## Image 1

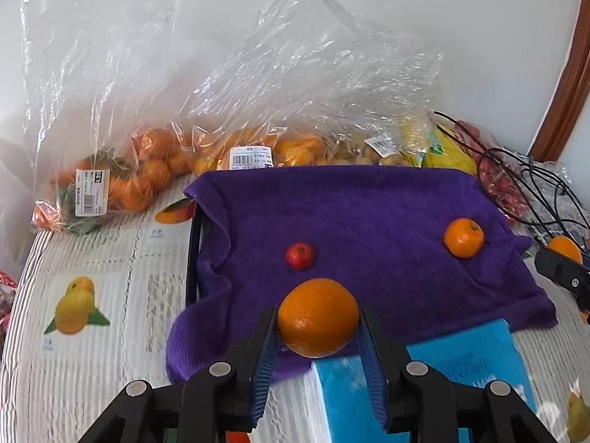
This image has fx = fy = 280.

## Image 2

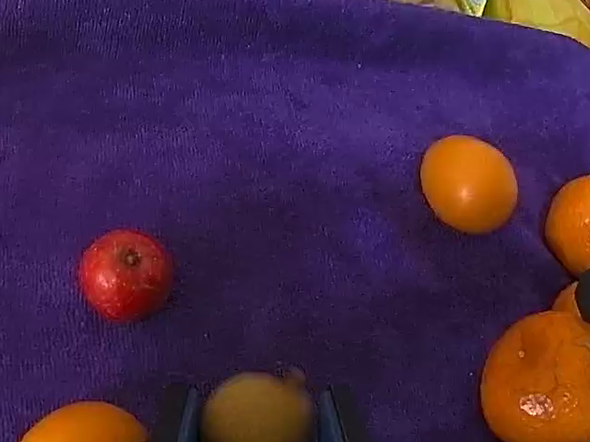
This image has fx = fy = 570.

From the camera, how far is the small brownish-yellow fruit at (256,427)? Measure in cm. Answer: ~10.4 cm.
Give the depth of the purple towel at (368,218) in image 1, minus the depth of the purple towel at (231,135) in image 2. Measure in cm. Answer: 11.0 cm.
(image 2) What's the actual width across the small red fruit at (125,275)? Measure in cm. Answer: ~2.4 cm.
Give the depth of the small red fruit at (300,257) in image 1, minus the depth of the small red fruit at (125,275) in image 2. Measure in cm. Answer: 10.4 cm.
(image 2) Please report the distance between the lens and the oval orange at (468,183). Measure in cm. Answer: ~18.0 cm.
